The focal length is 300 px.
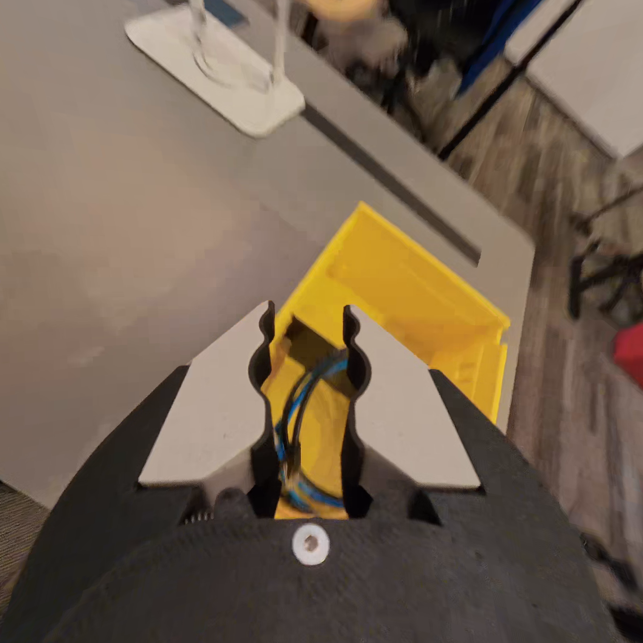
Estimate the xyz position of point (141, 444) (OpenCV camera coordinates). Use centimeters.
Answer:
(-4.1, 2.8, 6.6)

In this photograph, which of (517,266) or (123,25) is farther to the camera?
(517,266)

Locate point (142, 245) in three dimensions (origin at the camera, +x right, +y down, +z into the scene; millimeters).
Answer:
(-189, -78, 315)

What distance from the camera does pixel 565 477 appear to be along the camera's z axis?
4.722ft

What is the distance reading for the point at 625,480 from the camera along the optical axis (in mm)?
1611

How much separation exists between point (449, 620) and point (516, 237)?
2.473 ft

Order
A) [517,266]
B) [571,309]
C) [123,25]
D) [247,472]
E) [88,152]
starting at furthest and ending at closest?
[571,309], [517,266], [123,25], [88,152], [247,472]

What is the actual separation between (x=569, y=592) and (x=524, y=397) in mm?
1812

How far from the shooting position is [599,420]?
172.4 cm

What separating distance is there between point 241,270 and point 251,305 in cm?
4.5

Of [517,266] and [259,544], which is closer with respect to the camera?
[259,544]

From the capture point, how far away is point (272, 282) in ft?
1.196

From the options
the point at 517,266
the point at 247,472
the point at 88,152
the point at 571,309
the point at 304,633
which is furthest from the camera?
the point at 571,309

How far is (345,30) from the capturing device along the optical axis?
7.467ft

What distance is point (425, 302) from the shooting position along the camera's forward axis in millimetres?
372

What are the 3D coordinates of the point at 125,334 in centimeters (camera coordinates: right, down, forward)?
(-18.3, 1.2, 27.4)

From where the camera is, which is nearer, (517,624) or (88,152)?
(517,624)

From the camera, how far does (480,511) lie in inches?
2.28

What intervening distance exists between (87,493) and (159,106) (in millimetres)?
491

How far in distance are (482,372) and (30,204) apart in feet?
1.574

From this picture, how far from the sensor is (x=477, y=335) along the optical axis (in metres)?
0.371

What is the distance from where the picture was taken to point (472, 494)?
0.061m

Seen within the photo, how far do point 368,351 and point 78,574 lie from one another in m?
0.084
